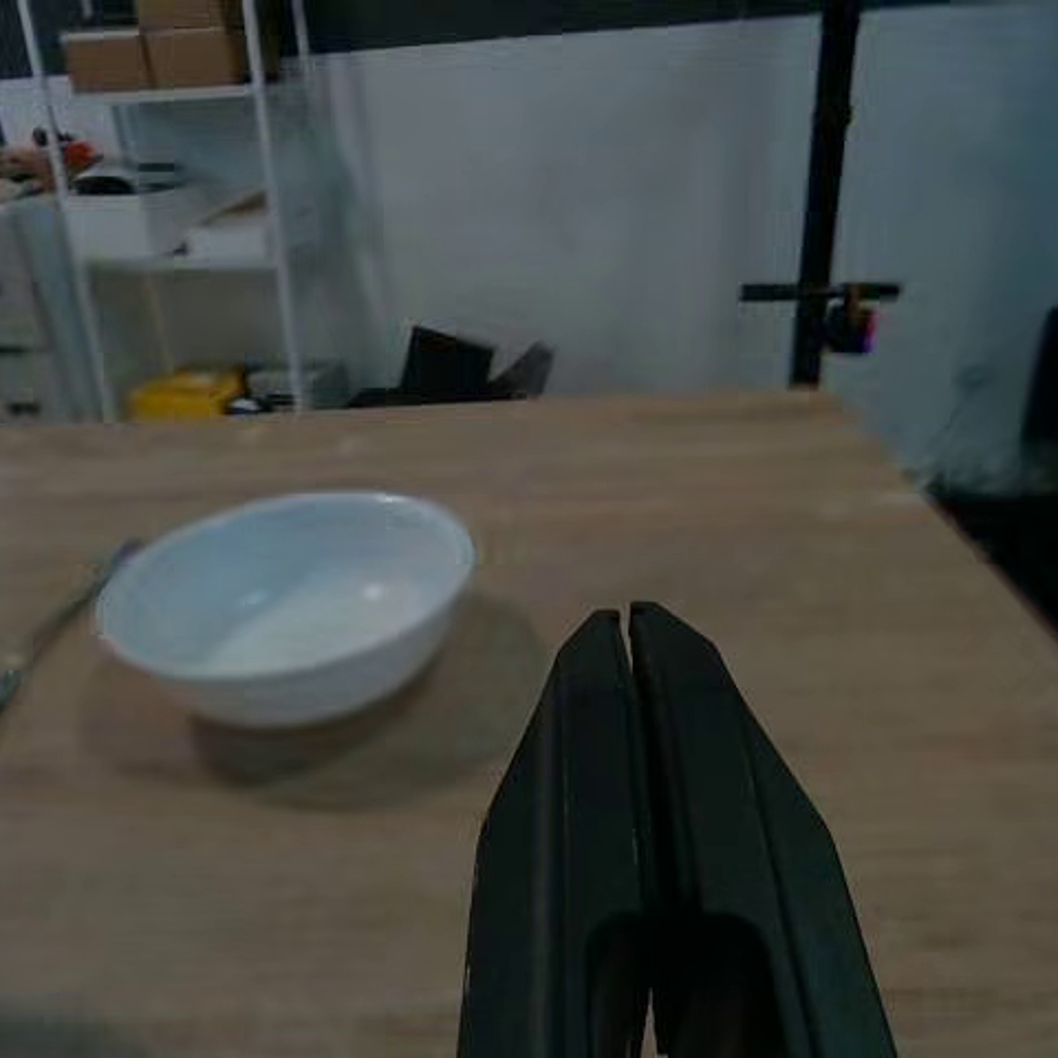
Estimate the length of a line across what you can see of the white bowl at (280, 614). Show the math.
True size: about 13.8 cm
Edges: (105, 647), (471, 580)
Size in the image = sqrt((471 - 105)^2 + (647 - 580)^2) = 372 px
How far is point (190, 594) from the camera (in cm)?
39.9
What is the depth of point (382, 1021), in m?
0.240
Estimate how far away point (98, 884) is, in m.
0.291
